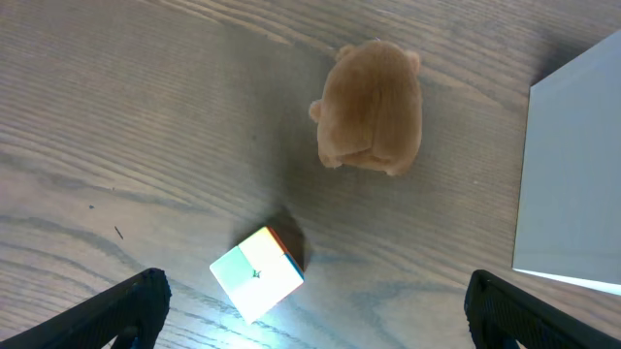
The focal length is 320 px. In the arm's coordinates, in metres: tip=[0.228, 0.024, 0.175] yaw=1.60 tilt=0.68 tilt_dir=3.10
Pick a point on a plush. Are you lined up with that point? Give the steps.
Plush: pixel (365, 112)
Going straight down, the gripper lands at: (299, 259)
Offset right in the picture ≈ 0.044 m
Offset up in the picture ≈ 0.106 m
Picture right, in the arm's axes = (cos(yaw), sin(yaw)) = (cos(1.60), sin(1.60)) = (-0.029, 1.000)
Picture up, in the arm's axes = (-sin(yaw), cos(yaw)) = (-1.000, -0.029)
Move = offset right × picture right + offset up × picture up = 0.044 × (-0.029, 1.000) + 0.106 × (-1.000, -0.029) = (-0.107, 0.041) m
New position = tip + move = (0.228, 0.024) + (-0.107, 0.041) = (0.121, 0.065) m
Distance to move = √((-0.107)² + 0.041²) = 0.115 m
Lined up (within 0.02 m)? 0.115 ≥ 0.02, so no
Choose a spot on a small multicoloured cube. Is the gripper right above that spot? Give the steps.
Small multicoloured cube: pixel (257, 271)
Going straight down, the gripper lands at: (299, 259)
Offset right in the picture ≈ -0.030 m
Offset up in the picture ≈ -0.006 m
Picture right, in the arm's axes = (cos(yaw), sin(yaw)) = (cos(1.60), sin(1.60)) = (-0.029, 1.000)
Picture up, in the arm's axes = (-sin(yaw), cos(yaw)) = (-1.000, -0.029)
Move = offset right × picture right + offset up × picture up = -0.030 × (-0.029, 1.000) + (-0.006) × (-1.000, -0.029) = (0.007, -0.030) m
New position = tip + move = (0.228, 0.024) + (0.007, -0.030) = (0.235, -0.006) m
Distance to move = √(0.007² + (-0.030)²) = 0.031 m
Lined up (within 0.02 m)? 0.031 ≥ 0.02, so no
